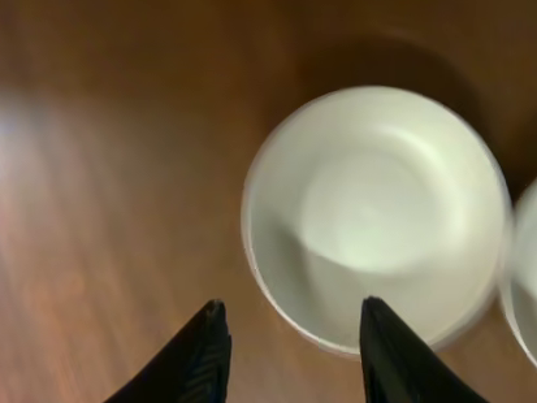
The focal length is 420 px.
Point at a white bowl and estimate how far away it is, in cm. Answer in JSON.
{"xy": [377, 211], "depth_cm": 36.6}
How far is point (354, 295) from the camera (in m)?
0.361
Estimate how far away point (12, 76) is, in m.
0.355
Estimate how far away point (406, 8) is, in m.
0.384
